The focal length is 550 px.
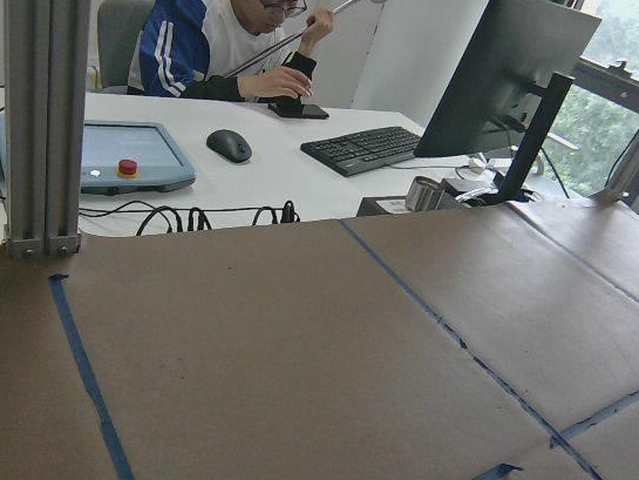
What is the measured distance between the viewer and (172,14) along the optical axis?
4.579ft

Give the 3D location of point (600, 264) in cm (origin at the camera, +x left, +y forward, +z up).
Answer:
(-47.9, 94.4, -4.2)

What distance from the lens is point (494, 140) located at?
3.888ft

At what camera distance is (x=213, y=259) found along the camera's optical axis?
630 millimetres

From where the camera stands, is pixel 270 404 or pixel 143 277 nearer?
pixel 270 404

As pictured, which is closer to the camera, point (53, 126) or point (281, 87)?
point (53, 126)

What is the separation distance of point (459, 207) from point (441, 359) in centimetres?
50.9

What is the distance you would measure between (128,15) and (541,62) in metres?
1.051

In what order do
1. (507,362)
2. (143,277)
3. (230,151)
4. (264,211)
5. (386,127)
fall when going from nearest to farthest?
(143,277)
(507,362)
(264,211)
(230,151)
(386,127)

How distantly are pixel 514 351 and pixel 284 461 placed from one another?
1.128ft

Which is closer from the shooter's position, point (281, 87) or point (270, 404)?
point (270, 404)

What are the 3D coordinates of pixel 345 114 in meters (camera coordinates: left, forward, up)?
(-0.074, 1.571, 0.361)

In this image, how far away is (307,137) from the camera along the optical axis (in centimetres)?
132.6

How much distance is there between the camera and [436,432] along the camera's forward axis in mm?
509

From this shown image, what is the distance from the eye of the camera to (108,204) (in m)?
0.836

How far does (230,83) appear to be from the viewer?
140.4cm

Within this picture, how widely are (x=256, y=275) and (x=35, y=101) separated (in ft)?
0.947

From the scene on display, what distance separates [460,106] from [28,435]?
2.847ft

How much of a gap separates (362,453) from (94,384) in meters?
0.231

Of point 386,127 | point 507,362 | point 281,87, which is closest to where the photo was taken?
point 507,362

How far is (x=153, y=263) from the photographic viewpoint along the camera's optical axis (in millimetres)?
590

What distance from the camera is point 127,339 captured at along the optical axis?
1.606 ft

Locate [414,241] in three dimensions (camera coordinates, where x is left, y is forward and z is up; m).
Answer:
(-0.141, 0.817, -0.002)
